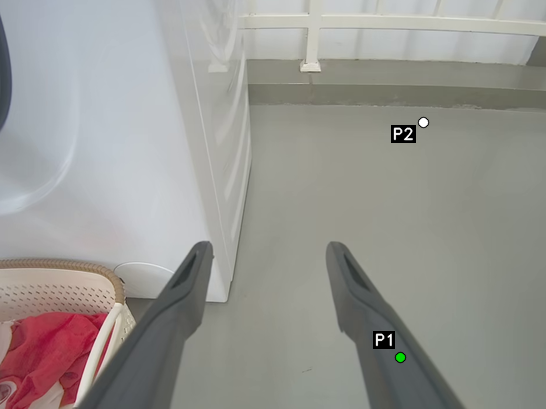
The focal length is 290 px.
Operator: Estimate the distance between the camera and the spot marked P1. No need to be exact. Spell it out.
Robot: sixty-four millimetres
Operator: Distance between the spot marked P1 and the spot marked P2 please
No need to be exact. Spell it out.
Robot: one thousand fifty-three millimetres
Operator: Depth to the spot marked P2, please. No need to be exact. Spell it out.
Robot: nine hundred sixty-five millimetres
